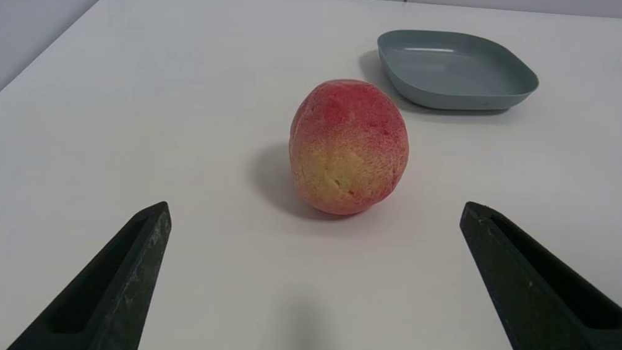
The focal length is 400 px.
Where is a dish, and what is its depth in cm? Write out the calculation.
Location: (455, 69)
Edge pixels: (382, 67), (537, 75)
Size in the image = √((537 − 382)² + (75 − 67)²) = 155 px
Physical size ≈ 14.1 cm
Distance = focal length × physical size / size in the image = 400 × 14.1 / 155 = 36.4 cm
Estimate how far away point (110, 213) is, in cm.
24.0
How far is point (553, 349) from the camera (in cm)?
8.1
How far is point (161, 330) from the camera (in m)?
0.19
